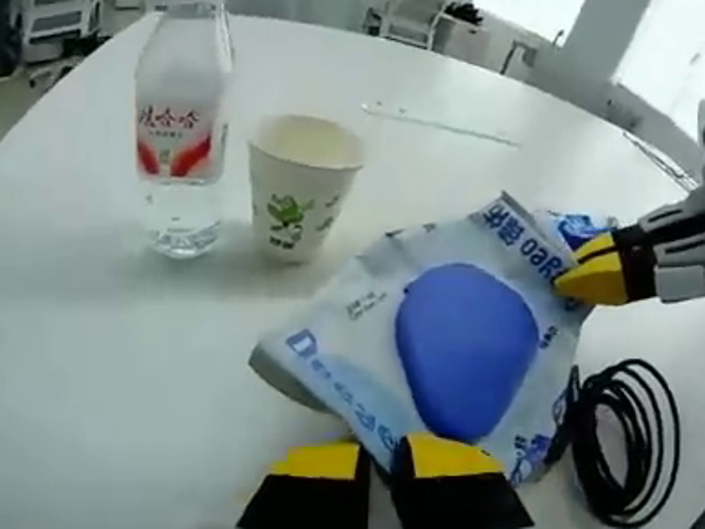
[request] To start with the rightmost of the two items in the image, which should the arm pick up, the cup or the bottle at (185,61)?
[reply] the cup
[request] Which side of the bottle at (185,61), right or left from the camera's view, is nearer to the blue-and-white plastic wipes packet at (332,357) for a hand to reach in?
[reply] right
